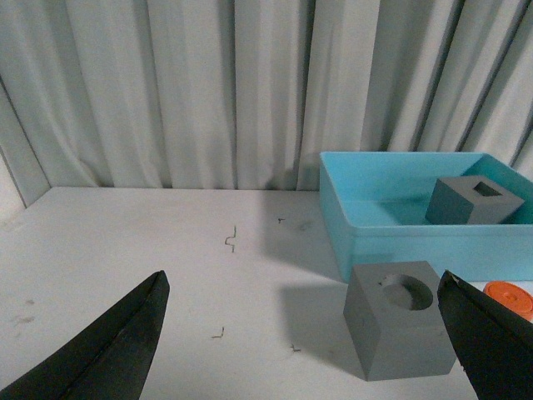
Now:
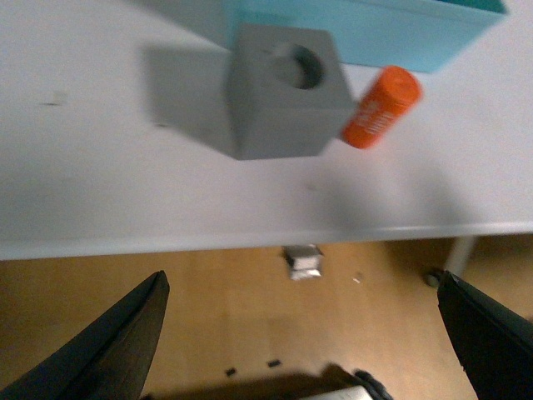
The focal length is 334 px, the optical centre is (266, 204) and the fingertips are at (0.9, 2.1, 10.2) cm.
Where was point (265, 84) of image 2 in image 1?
[382, 309]
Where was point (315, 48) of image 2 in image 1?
[417, 275]
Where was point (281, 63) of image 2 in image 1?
[392, 291]
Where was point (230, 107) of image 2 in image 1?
[352, 330]
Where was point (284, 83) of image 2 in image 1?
[398, 307]
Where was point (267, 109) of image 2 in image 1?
[387, 331]
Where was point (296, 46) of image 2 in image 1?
[402, 275]
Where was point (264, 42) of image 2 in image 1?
[375, 276]
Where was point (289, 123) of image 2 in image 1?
[409, 342]
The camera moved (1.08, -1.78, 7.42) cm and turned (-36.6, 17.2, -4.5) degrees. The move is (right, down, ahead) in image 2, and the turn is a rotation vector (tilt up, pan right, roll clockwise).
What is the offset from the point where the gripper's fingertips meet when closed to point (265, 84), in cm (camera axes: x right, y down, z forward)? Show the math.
Same point in image 1: (382, 309)
Lens distortion: small, but the parallax is too slight for a reliable depth
Depth by eye ≈ 25.8 cm
Right of the camera = (x − centre x) × depth / focal length = (265 − 266) × 25.8 / 334 = -0.1 cm
Down from the camera = (y − centre y) × depth / focal length = (84 − 204) × 25.8 / 334 = -9.3 cm
Offset = (right, down, depth) − fingertips = (-0.1, -9.3, 25.8) − (0.9, 2.1, 10.2) = (-1.0, -11.4, 15.6) cm
Between the fingers? no
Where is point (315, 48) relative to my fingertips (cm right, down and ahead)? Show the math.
Same point in image 1: (417, 275)
Lens distortion: small, but the parallax is too slight for a reliable depth
Depth by eye ≈ 29.0 cm
Right of the camera ≈ 4.3 cm
Down from the camera ≈ -13.7 cm
Offset = (right, down, depth) − fingertips = (4.3, -13.7, 29.0) − (0.9, 2.1, 10.2) = (3.4, -15.8, 18.8) cm
Between the fingers? no
